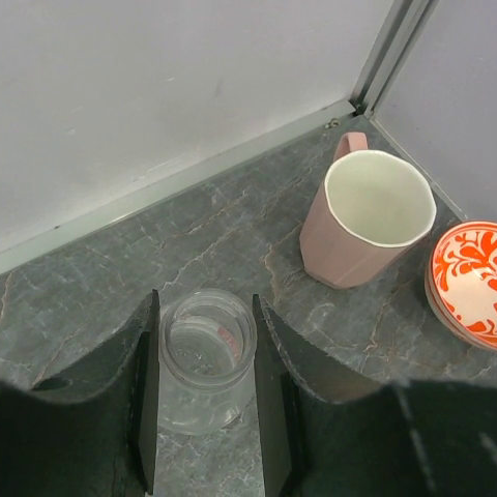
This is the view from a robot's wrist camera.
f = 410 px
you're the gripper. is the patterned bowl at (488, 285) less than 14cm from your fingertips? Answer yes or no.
No
